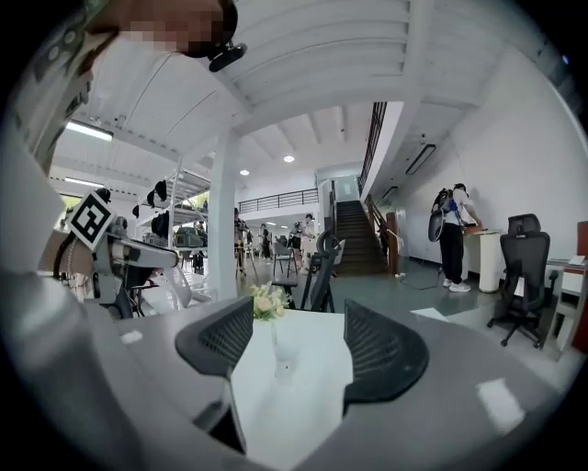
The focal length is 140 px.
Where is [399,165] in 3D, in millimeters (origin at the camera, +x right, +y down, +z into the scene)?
(2539, -1682, 2781)

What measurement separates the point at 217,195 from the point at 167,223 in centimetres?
62.2

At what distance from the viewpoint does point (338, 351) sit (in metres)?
0.298

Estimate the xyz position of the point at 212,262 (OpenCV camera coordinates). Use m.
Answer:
(-0.955, 0.336, 1.428)

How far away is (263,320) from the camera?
1.580 feet

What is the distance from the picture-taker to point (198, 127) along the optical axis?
62.90 inches

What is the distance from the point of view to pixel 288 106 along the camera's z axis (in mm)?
1287

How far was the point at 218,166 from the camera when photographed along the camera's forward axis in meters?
1.516

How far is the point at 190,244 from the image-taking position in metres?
1.316

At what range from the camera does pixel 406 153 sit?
2.289 m

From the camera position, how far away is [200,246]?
1444mm

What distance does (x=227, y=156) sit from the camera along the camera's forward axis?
1.545 metres

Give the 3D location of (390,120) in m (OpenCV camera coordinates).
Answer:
(1.435, -1.706, 1.525)
